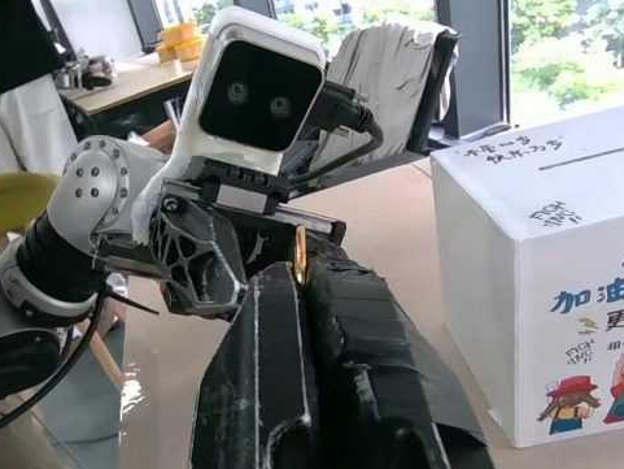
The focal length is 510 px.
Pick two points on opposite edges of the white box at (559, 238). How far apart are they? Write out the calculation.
Actual size ~ 20.7 cm
Edges: (549, 123), (577, 435)
Size in the image = sqrt((577 - 549)**2 + (435 - 123)**2) = 313 px
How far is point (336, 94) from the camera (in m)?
0.220
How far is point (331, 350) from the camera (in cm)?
6.6
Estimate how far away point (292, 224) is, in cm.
21.0
